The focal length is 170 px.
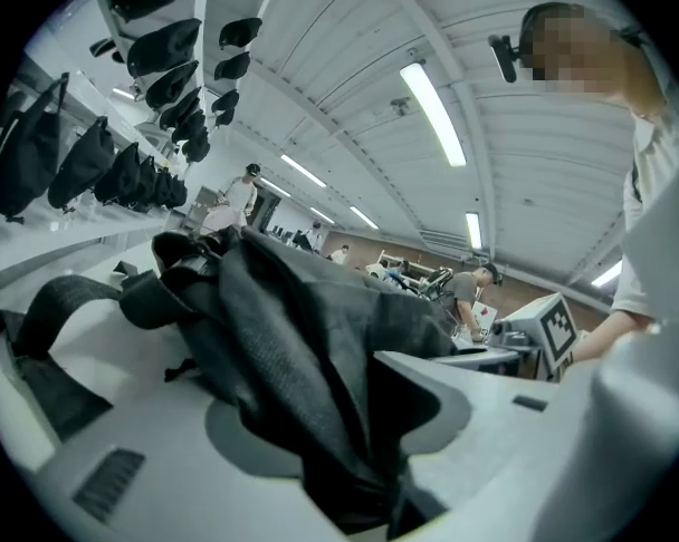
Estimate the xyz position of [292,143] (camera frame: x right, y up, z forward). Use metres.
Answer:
(-1.061, 2.824, 3.119)

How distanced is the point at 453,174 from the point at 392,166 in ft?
3.468

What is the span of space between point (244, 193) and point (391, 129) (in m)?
2.222

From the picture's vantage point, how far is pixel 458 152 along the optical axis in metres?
1.309

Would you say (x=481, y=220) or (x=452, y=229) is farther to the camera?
(x=452, y=229)

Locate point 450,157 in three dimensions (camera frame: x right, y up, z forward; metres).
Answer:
(1.217, 1.254, 1.432)

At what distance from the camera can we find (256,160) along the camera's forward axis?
155.96 inches

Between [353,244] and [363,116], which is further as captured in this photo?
[353,244]

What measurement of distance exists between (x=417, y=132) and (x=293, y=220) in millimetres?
4254

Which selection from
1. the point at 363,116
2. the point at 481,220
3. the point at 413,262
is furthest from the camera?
the point at 413,262

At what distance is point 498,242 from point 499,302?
1.470m

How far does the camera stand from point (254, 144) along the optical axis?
342.2 centimetres

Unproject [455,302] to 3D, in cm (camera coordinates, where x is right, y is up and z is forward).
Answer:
(100.7, -28.0, 127.8)

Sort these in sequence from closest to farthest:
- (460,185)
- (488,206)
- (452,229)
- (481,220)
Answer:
(488,206) < (460,185) < (481,220) < (452,229)

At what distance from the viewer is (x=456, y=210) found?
110.27 inches

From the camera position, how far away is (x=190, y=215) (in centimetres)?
352.3

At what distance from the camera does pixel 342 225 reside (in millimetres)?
5259

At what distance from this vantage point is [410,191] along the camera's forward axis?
9.973ft

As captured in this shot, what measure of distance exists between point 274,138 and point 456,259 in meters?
5.349

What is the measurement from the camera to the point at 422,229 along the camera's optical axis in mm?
4108

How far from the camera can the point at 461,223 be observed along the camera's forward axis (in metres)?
3.099

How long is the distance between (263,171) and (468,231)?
592.6 centimetres

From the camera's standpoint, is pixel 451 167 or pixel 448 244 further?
pixel 448 244
